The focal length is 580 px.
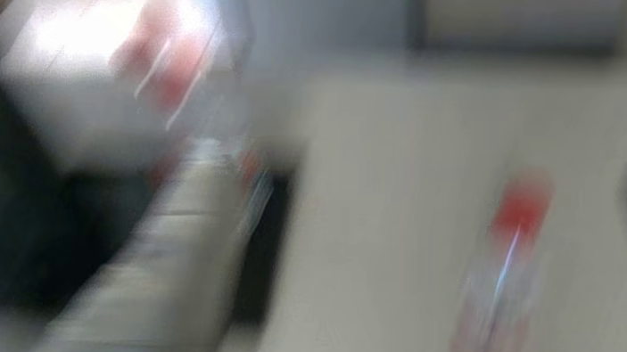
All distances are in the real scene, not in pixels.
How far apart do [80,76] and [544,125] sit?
588 mm

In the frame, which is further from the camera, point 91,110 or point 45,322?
point 91,110

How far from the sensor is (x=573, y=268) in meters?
0.535

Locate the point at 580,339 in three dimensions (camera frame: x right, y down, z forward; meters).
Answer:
(0.242, 0.148, 0.486)

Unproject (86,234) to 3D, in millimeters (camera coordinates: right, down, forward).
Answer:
(-224, 60, 605)

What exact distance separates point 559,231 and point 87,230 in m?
0.482

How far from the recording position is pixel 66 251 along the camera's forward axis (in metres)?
0.591

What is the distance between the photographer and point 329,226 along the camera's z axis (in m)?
0.602

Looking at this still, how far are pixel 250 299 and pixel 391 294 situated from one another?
0.134 m

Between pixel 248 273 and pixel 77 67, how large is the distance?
1.328 feet

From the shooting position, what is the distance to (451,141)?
669mm

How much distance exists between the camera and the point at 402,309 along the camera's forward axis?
1.731 feet

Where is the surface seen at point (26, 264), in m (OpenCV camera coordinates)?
(-0.274, 0.087, 0.586)

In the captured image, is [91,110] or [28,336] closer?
[28,336]

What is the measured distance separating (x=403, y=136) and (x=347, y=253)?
0.585 ft

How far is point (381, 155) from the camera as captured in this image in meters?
0.664

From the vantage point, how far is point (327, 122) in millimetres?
708

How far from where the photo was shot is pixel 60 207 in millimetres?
601

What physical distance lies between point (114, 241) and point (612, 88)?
2.024 feet

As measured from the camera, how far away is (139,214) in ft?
2.016
